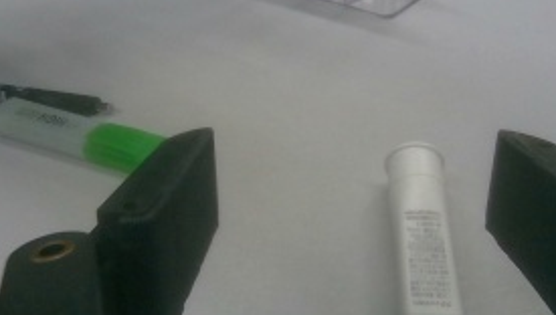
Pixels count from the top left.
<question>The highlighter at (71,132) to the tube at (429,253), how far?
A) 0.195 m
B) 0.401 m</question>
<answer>A</answer>
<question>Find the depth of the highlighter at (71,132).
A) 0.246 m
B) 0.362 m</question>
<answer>A</answer>
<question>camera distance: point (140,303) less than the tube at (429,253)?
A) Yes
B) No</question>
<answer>A</answer>
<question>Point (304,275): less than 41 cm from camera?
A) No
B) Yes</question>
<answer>B</answer>
